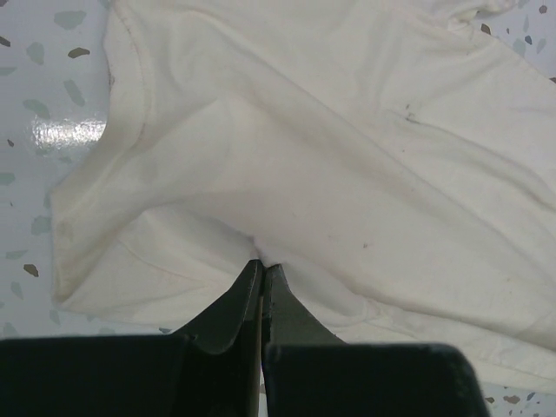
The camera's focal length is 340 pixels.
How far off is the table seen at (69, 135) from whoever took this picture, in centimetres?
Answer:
That's 24.8 cm.
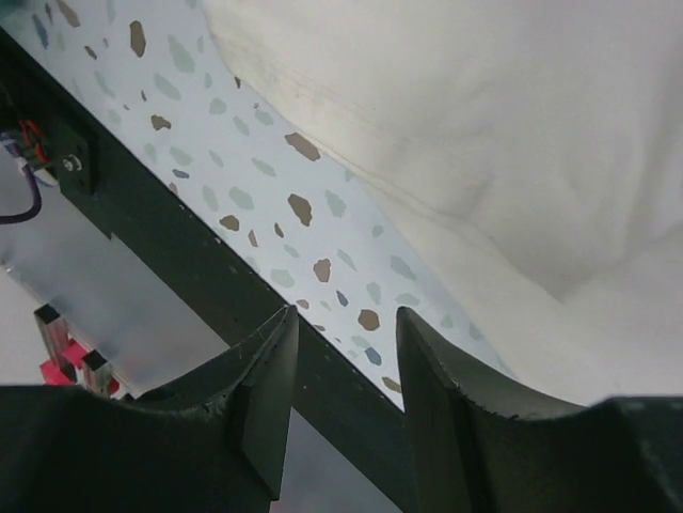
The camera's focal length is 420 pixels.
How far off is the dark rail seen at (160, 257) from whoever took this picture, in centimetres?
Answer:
That's 35.1 cm.
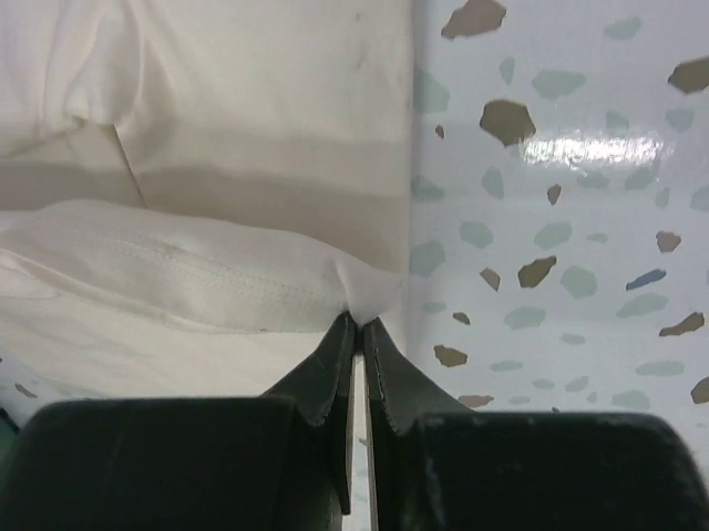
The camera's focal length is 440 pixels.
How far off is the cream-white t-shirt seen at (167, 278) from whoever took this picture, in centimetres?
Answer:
That's 14.5 cm.
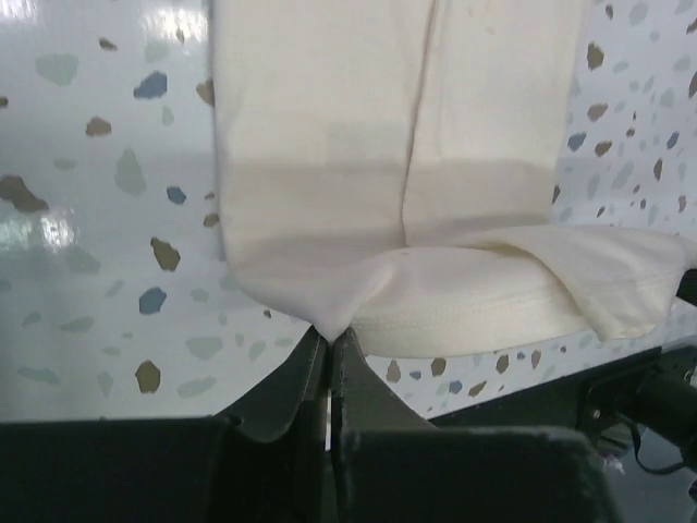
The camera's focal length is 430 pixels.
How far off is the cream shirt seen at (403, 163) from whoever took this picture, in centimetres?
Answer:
That's 25.5 cm.
